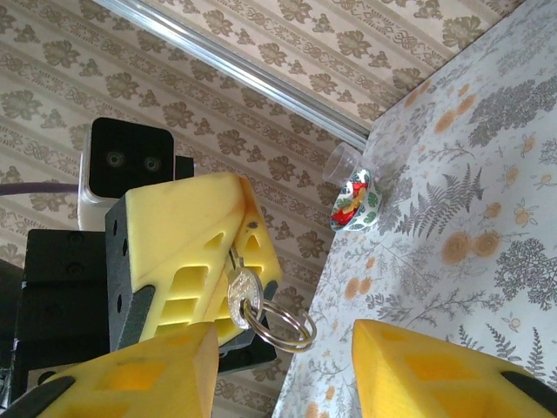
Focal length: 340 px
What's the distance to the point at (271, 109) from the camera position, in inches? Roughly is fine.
34 in
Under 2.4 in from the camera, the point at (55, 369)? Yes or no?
No
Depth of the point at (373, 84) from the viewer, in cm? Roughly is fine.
75 cm
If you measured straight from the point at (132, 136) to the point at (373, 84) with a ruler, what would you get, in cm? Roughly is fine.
68 cm
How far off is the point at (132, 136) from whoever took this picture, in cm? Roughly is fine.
17 cm
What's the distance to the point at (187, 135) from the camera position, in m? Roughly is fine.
0.78 m
